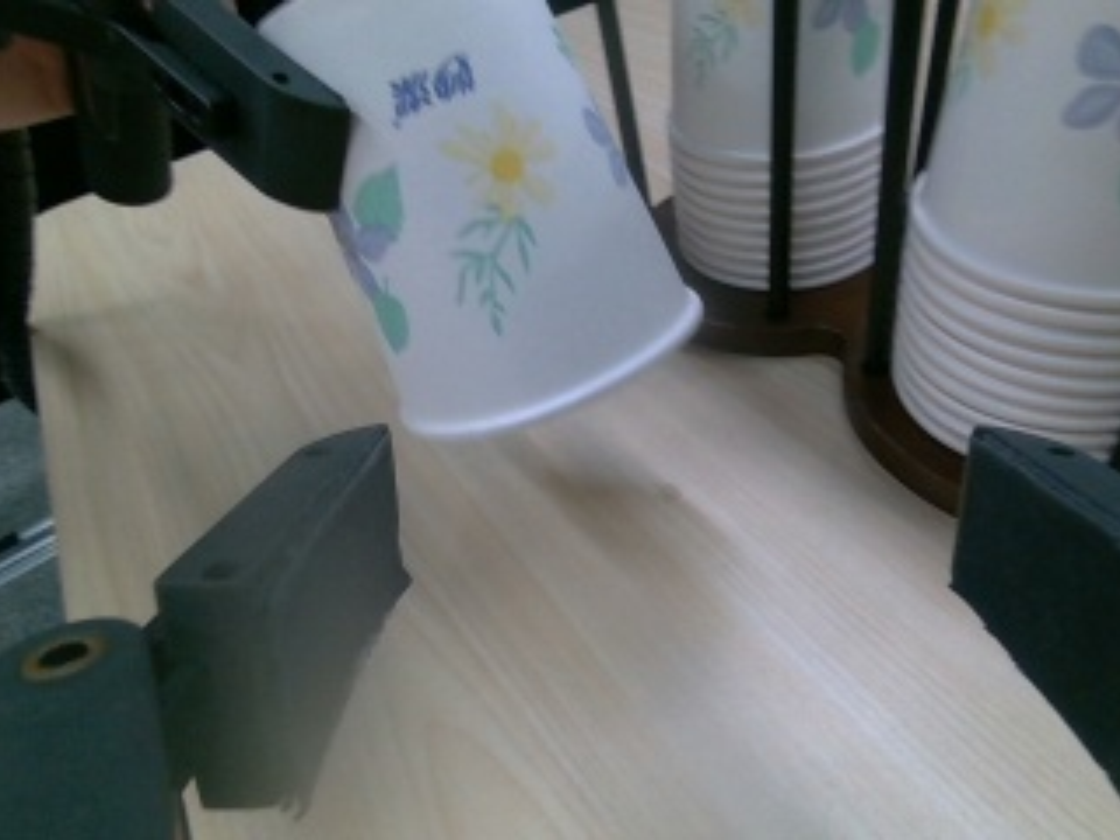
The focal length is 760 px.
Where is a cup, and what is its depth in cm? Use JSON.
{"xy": [512, 267], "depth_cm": 13.8}
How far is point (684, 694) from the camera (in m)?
0.163
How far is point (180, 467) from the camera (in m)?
0.244
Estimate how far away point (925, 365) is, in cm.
18.2
